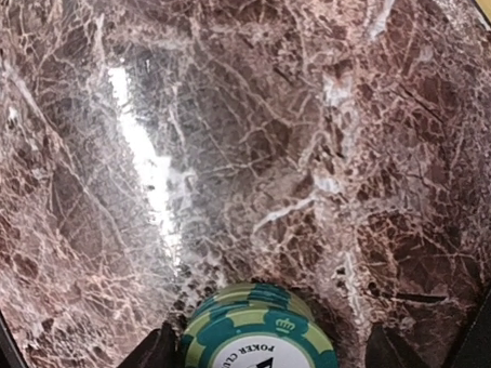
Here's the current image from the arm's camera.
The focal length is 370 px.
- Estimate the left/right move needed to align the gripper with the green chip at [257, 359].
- 0.4 centimeters left
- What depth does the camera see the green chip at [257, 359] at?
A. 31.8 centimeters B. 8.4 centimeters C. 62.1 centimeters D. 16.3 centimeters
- B. 8.4 centimeters
